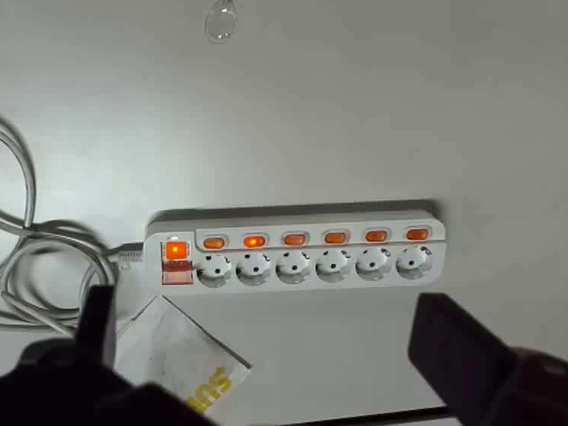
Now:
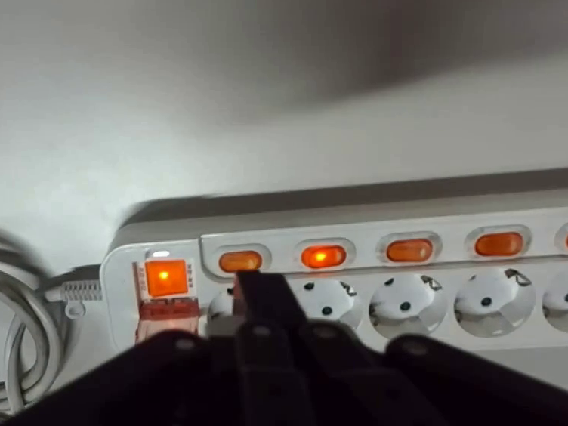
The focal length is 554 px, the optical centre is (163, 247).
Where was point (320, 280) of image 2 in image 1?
[252, 253]
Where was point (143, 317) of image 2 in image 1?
[164, 270]
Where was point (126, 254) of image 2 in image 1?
[157, 238]
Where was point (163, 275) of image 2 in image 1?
[174, 249]
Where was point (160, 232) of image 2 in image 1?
[173, 227]
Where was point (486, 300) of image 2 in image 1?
[333, 265]
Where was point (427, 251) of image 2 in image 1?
[302, 240]
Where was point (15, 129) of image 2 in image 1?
[98, 170]
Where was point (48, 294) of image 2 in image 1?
[110, 258]
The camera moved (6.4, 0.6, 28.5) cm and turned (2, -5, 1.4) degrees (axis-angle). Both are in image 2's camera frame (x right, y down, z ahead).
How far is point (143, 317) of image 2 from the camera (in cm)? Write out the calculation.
In image 1: (164, 270)
Lens distortion: small
Without the rotation = (164, 270) rotated by (-2, 5, -1.4) degrees = (213, 289)
Disparity in x = 213 - 143 = 70 px
Pixels from centre = 213 - 163 = 50 px
Depth = (focal length × move right - pixels from centre × move ahead) / disparity = (554 × 6.4 - 50 × 28.5) / 70 = (3545.6 - 1425) / 70 = 2120.6 / 70 = 30.3 cm
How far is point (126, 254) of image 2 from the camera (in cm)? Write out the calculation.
In image 1: (157, 238)
Lens distortion: small
Without the rotation = (157, 238) rotated by (-2, 5, -1.4) degrees = (205, 257)
Disparity in x = 205 - 126 = 79 px
Pixels from centre = 205 - 163 = 42 px
Depth = (focal length × move right - pixels from centre × move ahead) / disparity = (554 × 6.4 - 42 × 28.5) / 79 = (3545.6 - 1197) / 79 = 2348.6 / 79 = 29.7 cm
